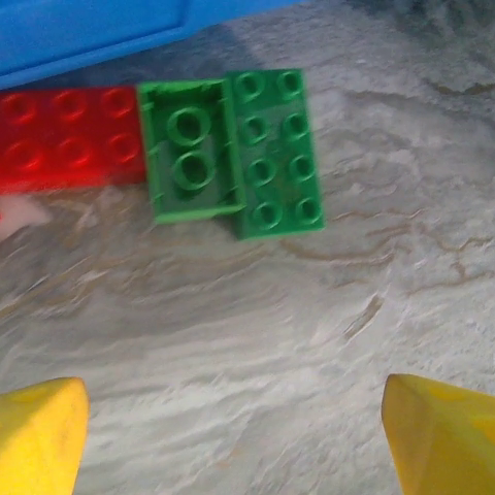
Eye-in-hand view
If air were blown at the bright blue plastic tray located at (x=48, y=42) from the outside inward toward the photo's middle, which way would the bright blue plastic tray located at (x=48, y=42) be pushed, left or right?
right
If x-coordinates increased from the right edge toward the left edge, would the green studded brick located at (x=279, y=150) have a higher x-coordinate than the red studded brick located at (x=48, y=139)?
no
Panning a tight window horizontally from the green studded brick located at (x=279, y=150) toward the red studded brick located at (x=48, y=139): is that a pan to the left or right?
left
